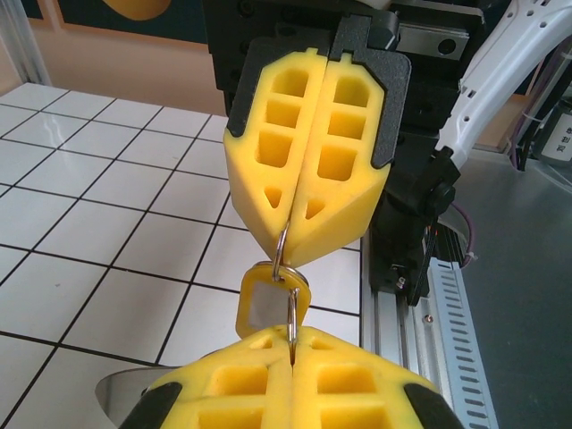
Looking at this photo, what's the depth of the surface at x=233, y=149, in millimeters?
About 105mm.

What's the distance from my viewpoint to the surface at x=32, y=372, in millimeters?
About 325mm.

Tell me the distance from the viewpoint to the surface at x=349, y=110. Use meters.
About 0.107m.

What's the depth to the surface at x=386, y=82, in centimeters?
About 10.8cm.

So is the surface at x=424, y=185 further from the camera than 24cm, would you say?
Yes.

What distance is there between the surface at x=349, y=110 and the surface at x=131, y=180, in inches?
About 19.6in.

